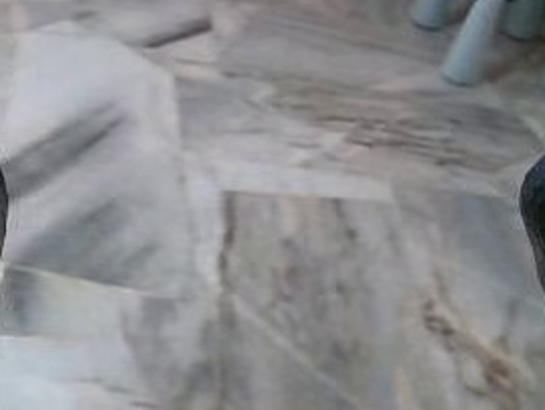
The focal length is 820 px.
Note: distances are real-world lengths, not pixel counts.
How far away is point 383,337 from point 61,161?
1.931 ft

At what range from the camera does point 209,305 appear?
1.194 meters

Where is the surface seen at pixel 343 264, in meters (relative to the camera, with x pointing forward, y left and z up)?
(1.316, -0.110, -0.091)

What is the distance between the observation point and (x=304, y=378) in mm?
1138

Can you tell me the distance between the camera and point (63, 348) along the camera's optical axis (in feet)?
3.546

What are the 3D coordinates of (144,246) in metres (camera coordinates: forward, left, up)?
(1.248, 0.194, -0.062)

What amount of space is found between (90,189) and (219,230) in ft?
0.722

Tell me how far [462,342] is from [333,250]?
23.6 cm

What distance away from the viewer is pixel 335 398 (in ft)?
3.690

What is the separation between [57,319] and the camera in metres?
1.110

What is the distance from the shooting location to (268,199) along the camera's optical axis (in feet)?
4.564

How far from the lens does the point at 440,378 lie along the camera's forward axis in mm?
1194

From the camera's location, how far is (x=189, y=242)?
50.24 inches

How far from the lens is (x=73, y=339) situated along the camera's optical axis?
3.583ft

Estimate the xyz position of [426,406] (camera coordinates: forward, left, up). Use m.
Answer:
(1.150, -0.204, -0.267)

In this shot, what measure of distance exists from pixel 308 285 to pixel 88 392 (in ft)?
1.250
